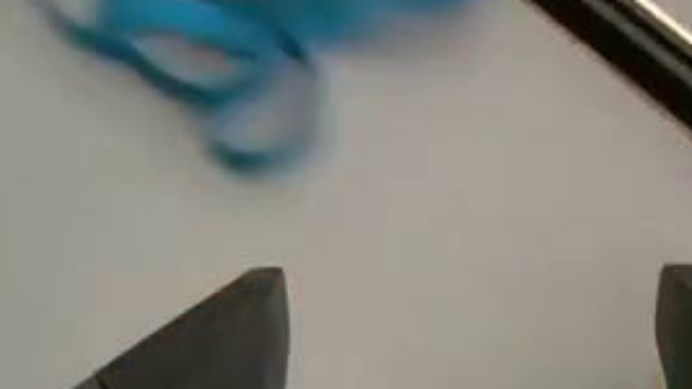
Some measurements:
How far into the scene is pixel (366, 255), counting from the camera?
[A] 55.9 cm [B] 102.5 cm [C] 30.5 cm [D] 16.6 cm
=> C
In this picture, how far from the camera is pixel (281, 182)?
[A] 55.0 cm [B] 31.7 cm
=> B
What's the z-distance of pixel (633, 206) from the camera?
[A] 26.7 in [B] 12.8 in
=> B
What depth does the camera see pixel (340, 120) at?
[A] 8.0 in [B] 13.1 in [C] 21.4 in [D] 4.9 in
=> B
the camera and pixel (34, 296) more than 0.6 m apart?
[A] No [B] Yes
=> A
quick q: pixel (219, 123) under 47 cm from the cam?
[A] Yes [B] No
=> A
